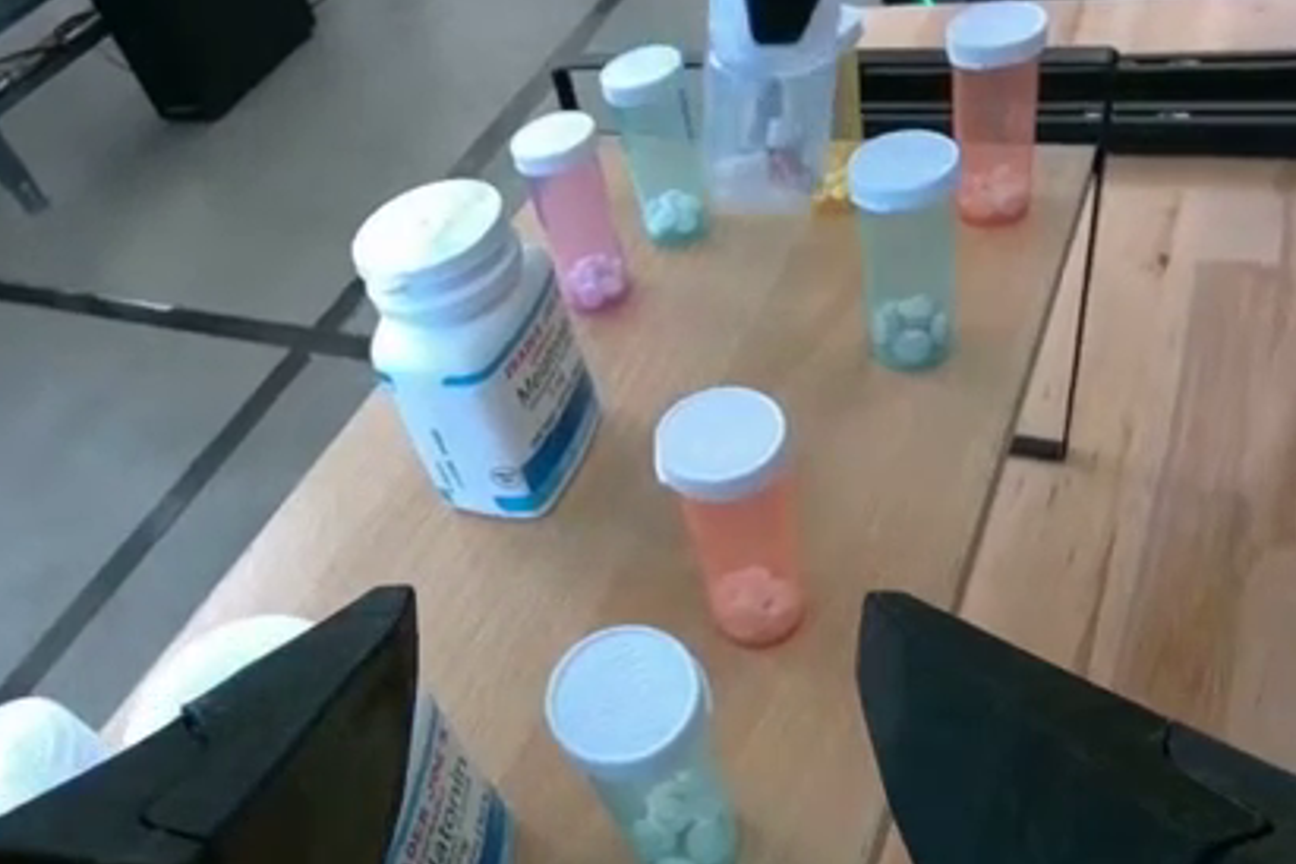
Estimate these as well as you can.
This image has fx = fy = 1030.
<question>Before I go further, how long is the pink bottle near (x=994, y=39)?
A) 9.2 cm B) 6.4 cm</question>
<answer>B</answer>
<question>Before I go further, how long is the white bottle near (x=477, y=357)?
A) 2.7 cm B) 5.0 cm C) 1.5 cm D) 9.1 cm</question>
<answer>D</answer>
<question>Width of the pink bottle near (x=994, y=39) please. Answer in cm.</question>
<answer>2.3 cm</answer>
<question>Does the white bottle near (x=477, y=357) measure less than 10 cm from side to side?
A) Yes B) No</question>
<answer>A</answer>
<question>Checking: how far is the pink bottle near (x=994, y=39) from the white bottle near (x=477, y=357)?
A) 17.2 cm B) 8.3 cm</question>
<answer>A</answer>
